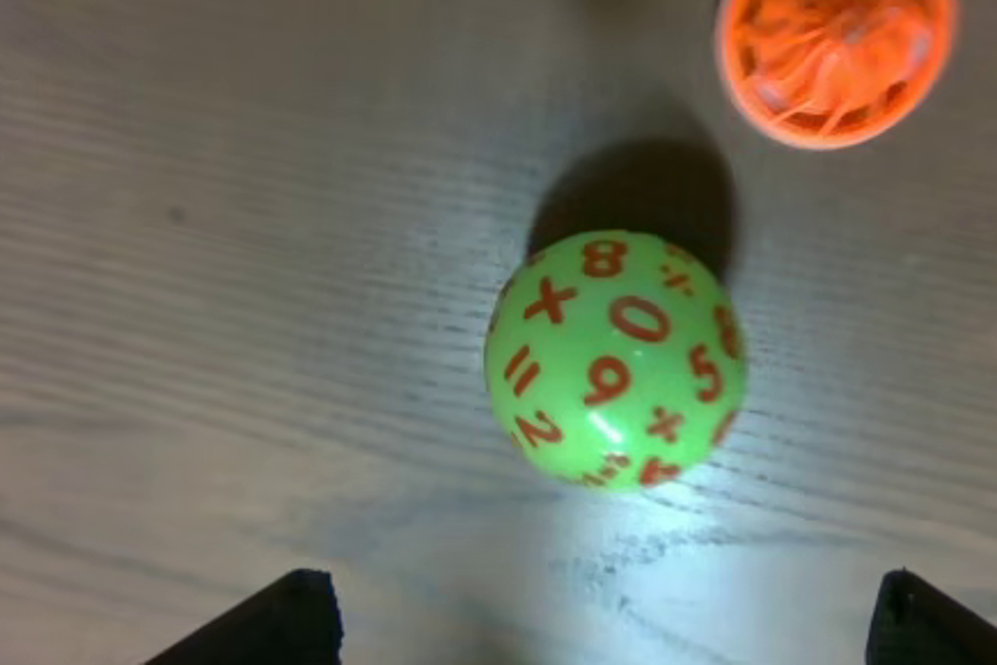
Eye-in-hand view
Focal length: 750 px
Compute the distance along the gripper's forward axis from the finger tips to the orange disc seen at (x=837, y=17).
10.5 centimeters.
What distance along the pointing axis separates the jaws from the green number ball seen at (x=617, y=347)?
7.3 centimeters.
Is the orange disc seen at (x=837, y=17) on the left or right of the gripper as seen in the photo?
Right.
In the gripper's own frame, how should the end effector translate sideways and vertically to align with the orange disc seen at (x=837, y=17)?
5.5 centimeters to the right, then 6.6 centimeters up.
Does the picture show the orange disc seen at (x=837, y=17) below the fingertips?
No.
